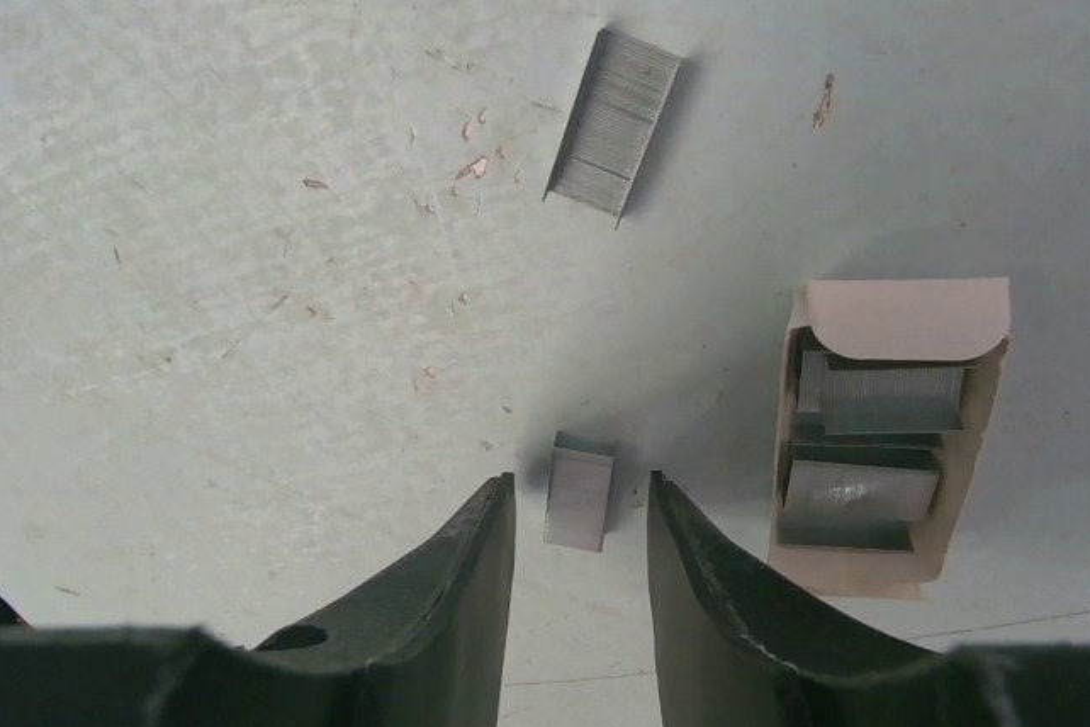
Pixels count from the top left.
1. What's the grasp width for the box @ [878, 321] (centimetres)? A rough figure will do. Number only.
3
